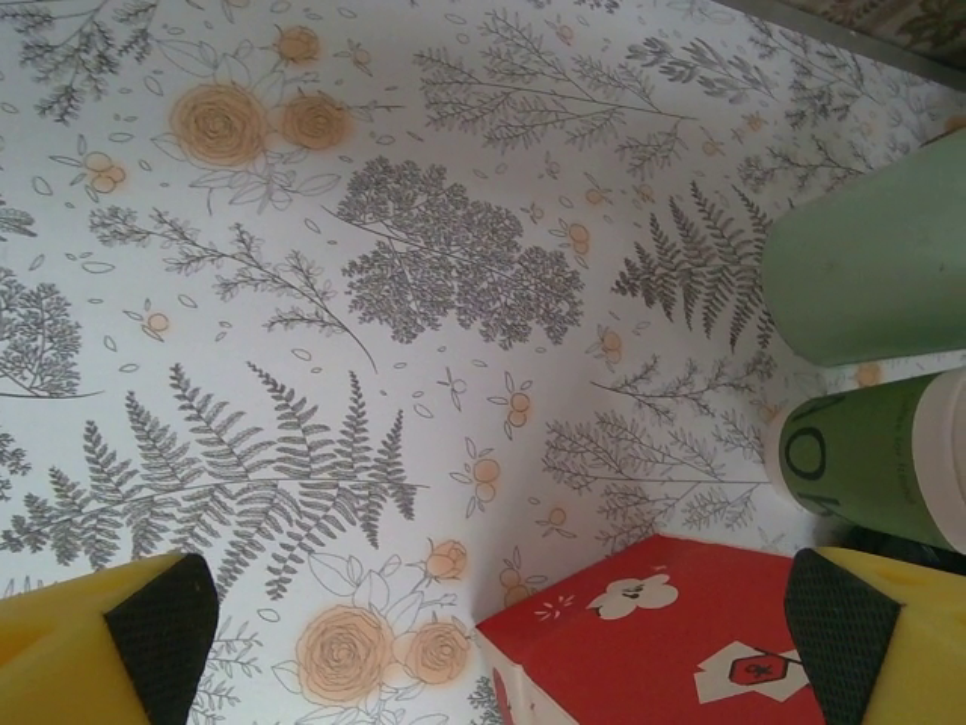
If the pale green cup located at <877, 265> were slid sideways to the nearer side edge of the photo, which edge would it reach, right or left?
Right

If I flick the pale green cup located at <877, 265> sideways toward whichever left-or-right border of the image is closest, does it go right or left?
Right

